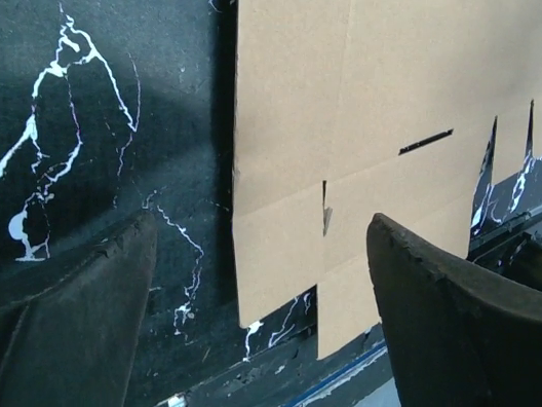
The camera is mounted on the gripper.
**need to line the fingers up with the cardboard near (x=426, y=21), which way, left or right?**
Right.

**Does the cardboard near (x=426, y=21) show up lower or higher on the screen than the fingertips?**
The cardboard near (x=426, y=21) is higher in the image.

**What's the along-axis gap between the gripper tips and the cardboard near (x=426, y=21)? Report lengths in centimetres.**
The cardboard near (x=426, y=21) is 12.0 cm ahead.

